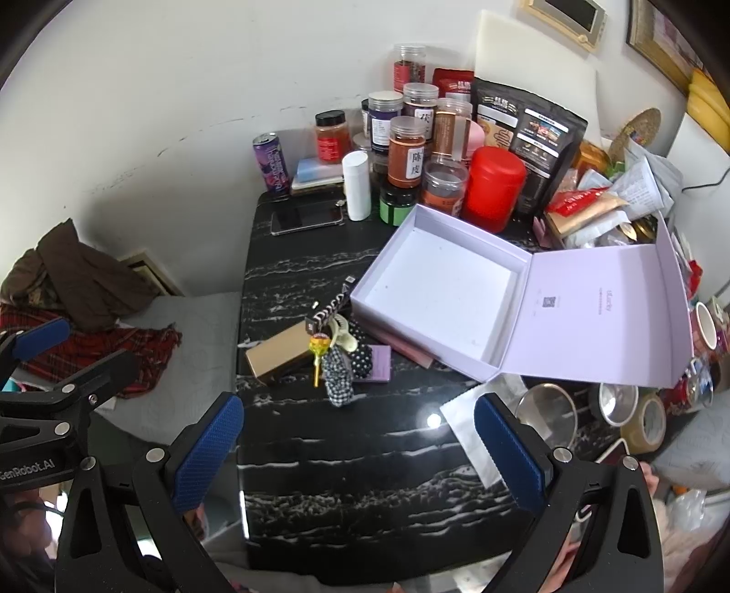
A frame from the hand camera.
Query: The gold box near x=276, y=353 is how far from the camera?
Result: 36.2 cm
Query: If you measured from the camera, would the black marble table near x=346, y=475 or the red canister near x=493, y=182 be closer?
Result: the black marble table
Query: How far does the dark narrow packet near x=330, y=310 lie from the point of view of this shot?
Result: 37.7 cm
